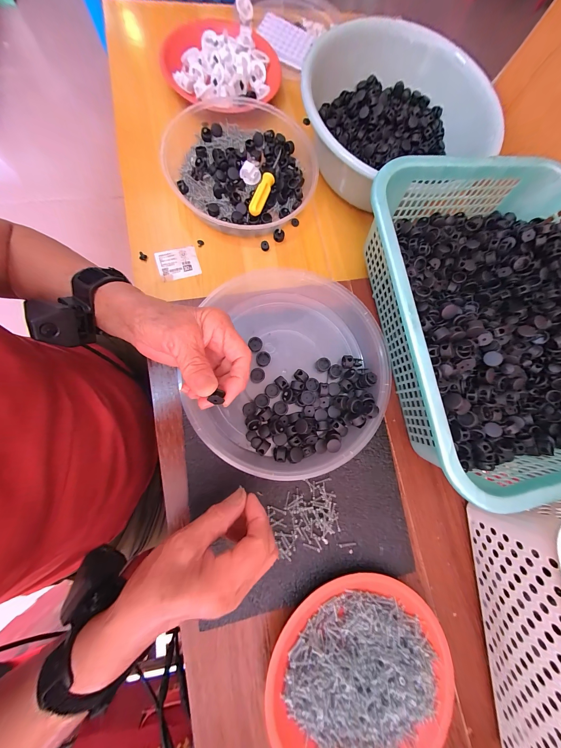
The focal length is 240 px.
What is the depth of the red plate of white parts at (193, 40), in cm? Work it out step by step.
Endpoints: (160, 61), (279, 61)
Physical size: about 20.2 cm
Apparent size = 279 - 160 = 119 px
Distance = focal length * physical size / apparent size = 240 * 20.2 / 119 = 40.7 cm
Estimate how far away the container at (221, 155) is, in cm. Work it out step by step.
Endpoints: (162, 170), (318, 170)
Physical size: about 24.3 cm
Apparent size = 318 - 162 = 156 px
Distance = focal length * physical size / apparent size = 240 * 24.3 / 156 = 37.4 cm
